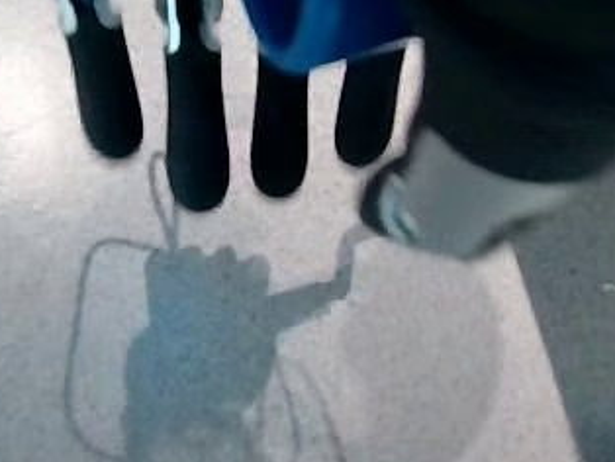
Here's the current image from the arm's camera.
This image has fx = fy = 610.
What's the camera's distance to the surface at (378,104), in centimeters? The surface at (378,104) sits about 17.8 centimeters away.
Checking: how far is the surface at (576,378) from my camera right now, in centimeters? Close to 42.5 centimeters.
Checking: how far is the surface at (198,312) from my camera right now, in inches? 14.1 inches or so.
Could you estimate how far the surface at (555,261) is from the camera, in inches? The surface at (555,261) sits about 17.1 inches away.
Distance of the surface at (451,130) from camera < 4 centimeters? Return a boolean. False
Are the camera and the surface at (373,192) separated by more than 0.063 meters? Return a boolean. True
